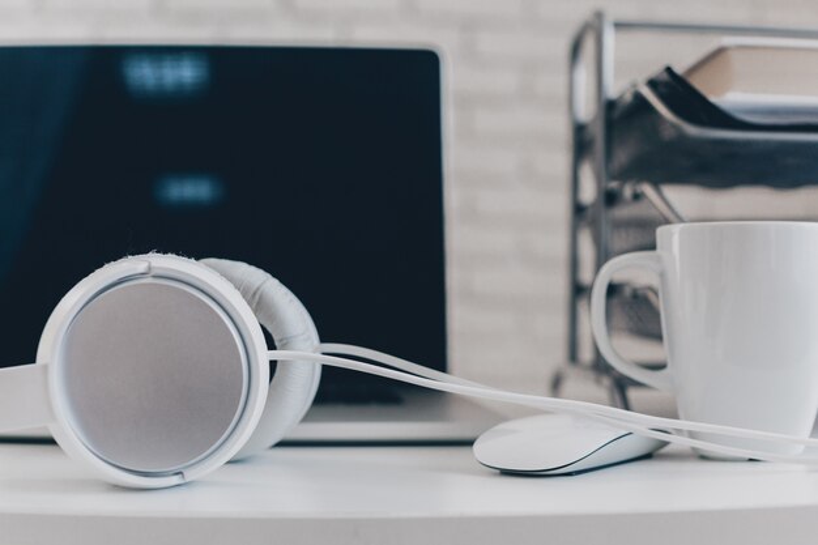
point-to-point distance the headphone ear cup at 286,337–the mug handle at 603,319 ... 5.6 inches
